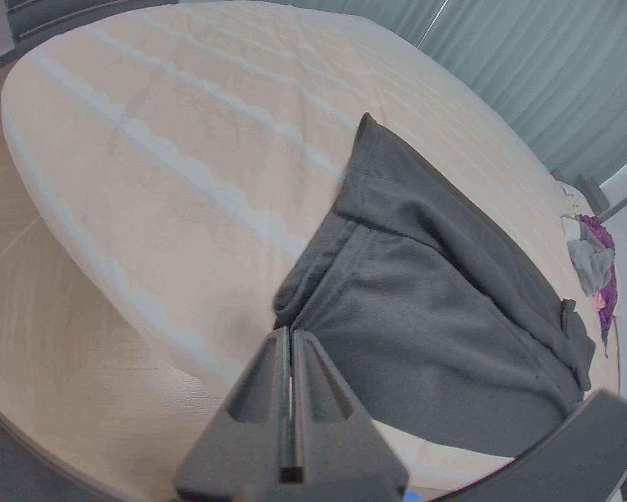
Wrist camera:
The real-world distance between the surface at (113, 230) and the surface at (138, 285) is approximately 3 centimeters.
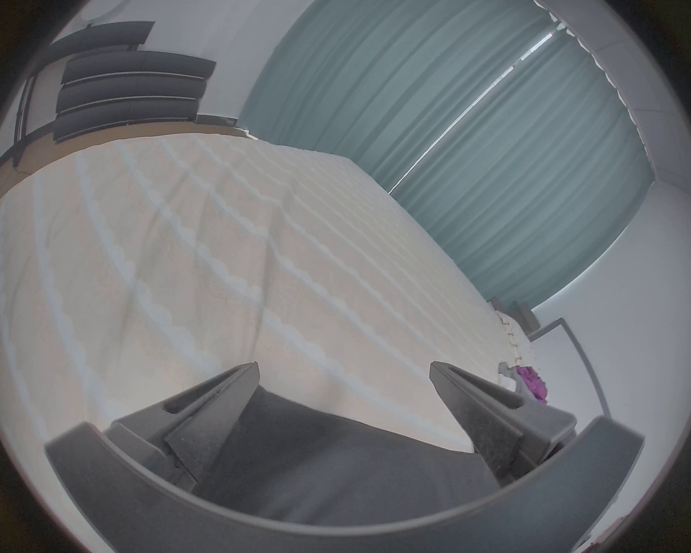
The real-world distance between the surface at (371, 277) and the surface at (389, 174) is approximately 126 centimeters.
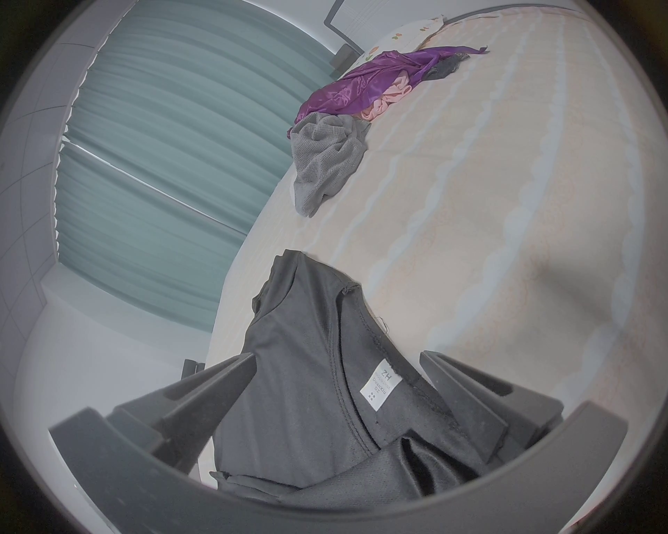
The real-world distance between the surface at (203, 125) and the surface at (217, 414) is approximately 176 centimeters.
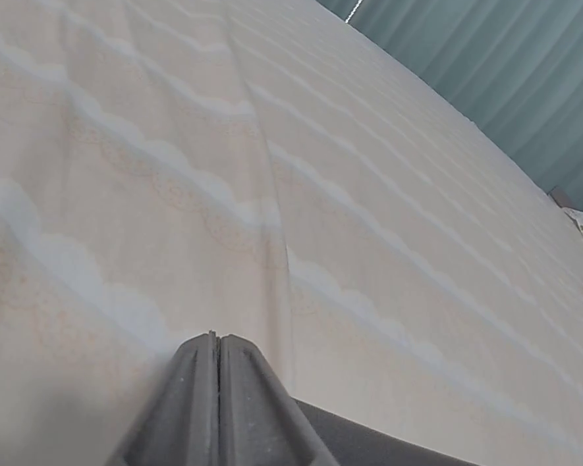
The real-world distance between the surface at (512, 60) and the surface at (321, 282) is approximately 163 centimeters.
